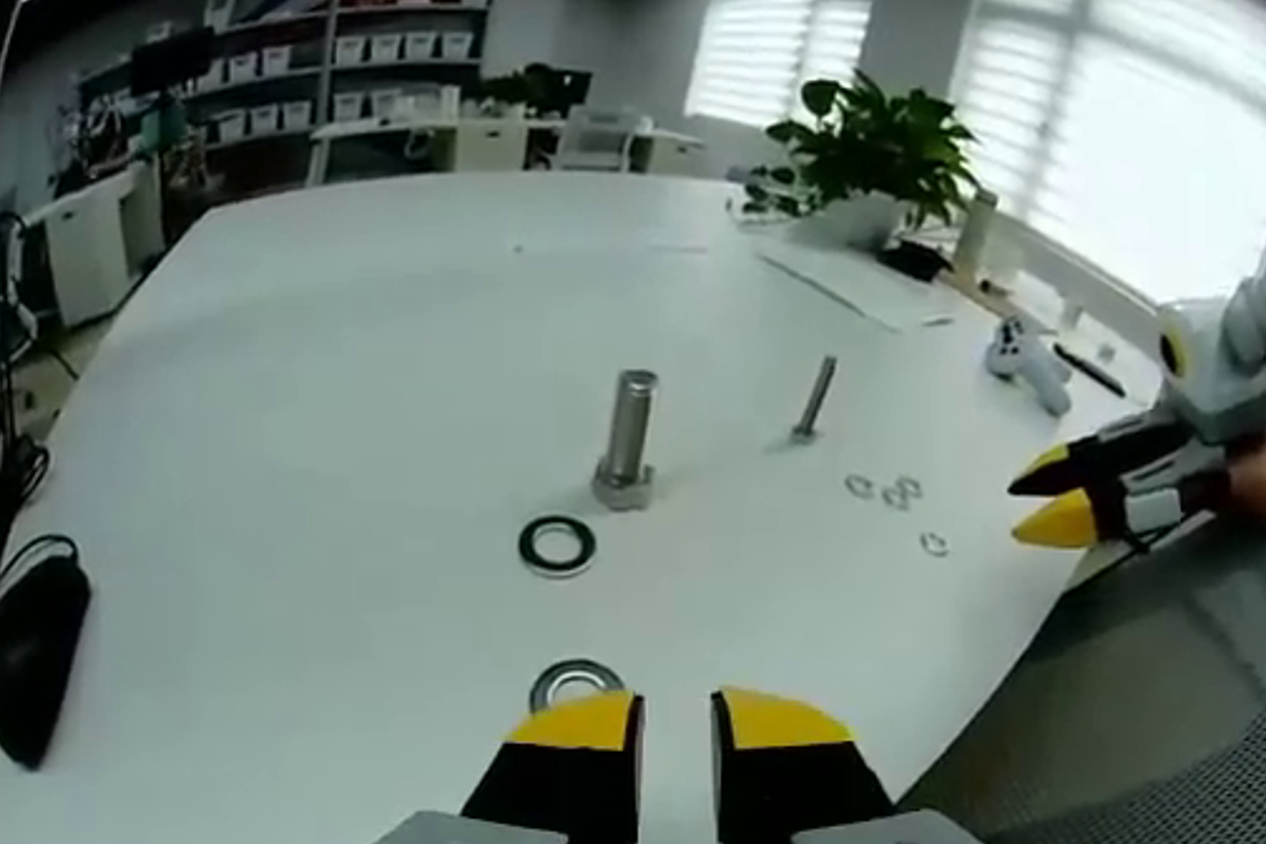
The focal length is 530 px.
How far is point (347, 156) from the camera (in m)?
3.867
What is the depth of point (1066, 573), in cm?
28.5
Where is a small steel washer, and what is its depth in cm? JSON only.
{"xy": [556, 568], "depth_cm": 22.9}
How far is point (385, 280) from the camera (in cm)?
45.2
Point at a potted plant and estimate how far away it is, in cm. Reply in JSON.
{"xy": [870, 141], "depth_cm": 80.9}
